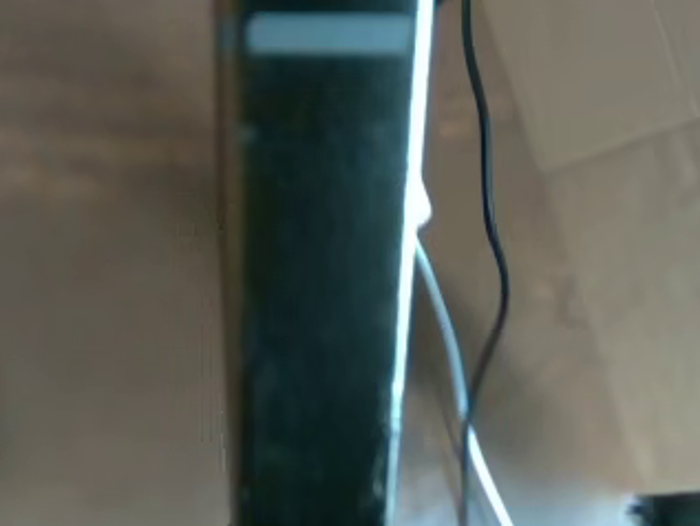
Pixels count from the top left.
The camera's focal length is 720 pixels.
Estimate, in the real 3D scene, the distance from the spot at (555, 264) to the spot at (687, 339). (in meters) Return JSON.
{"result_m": 0.175}

the spot at (480, 401) vs the spot at (69, 69), which is further away
Return JSON.
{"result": "spot at (480, 401)"}

How far is the spot at (690, 246) from me, looking through this camera? (in meters) Return JSON.
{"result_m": 0.812}

Not the pixel distance, the real one: how far is the spot at (69, 69) from the spot at (690, 246)? (in meters) Return JSON.
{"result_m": 0.709}

Give me the difference in range between the spot at (687, 339) and the spot at (444, 257), the first being farther. (in meters) Return JSON.
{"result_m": 0.256}

If you stretched a string from the spot at (444, 257) straight to the spot at (78, 9), how long would it be? (in meters) Return JSON.
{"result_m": 0.341}

How far from the camera would you say the spot at (78, 9) is? (in meters) Return JSON.
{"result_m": 0.323}

